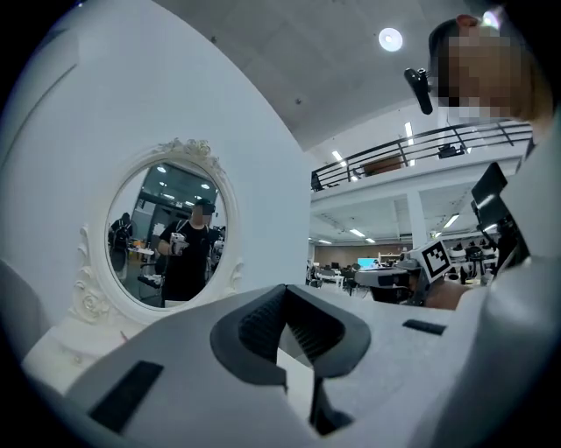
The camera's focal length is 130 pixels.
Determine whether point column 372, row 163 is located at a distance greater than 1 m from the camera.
Yes.
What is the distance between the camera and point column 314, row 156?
5.25 m.
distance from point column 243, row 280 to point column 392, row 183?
2.75 m.
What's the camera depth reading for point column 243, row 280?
0.56 m.
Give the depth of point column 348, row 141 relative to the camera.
4.11 m.
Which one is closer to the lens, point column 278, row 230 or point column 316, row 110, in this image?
Point column 278, row 230.
